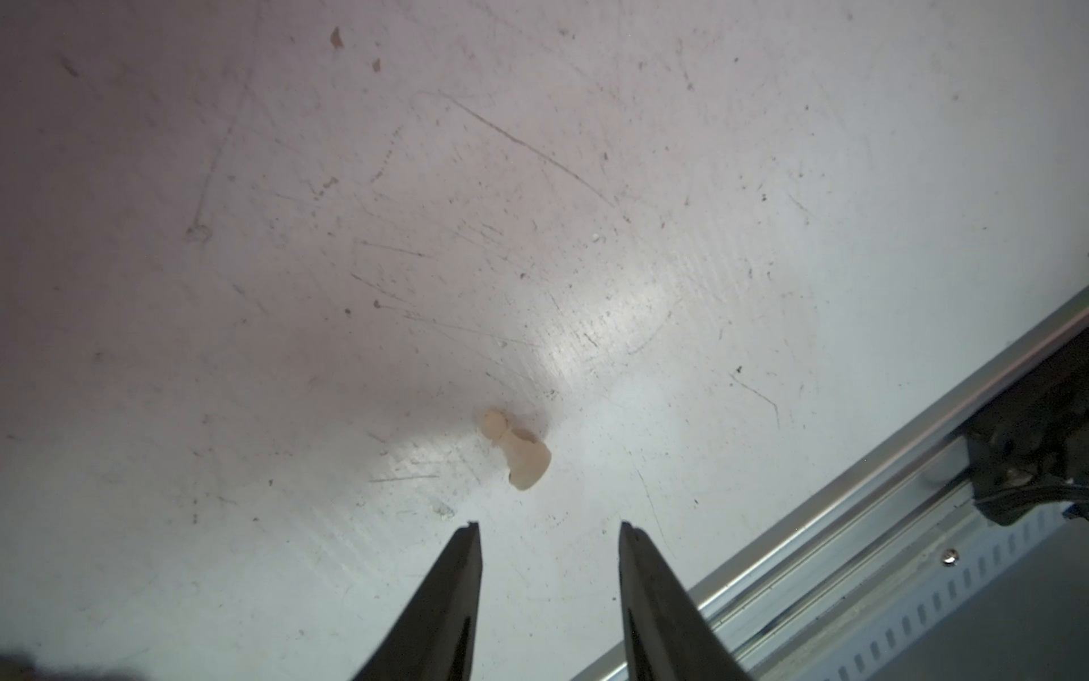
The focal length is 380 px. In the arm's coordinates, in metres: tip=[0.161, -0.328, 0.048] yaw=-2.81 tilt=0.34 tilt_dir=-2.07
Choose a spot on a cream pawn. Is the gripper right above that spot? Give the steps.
Cream pawn: pixel (519, 452)
Going straight down, the gripper lands at: (519, 465)
Offset right in the picture ≈ 0.001 m
Offset up in the picture ≈ 0.005 m
Picture right, in the arm's axes = (cos(yaw), sin(yaw)) = (cos(-2.81), sin(-2.81)) = (-0.946, -0.326)
Picture up, in the arm's axes = (-sin(yaw), cos(yaw)) = (0.326, -0.946)
Move = offset right × picture right + offset up × picture up = 0.001 × (-0.946, -0.326) + 0.005 × (0.326, -0.946) = (0.001, -0.005) m
New position = tip + move = (0.161, -0.328) + (0.001, -0.005) = (0.162, -0.333) m
Length of the move = √(0.001² + (-0.005)²) = 0.005 m
Lined up (within 0.02 m)? 0.005 < 0.02, so yes
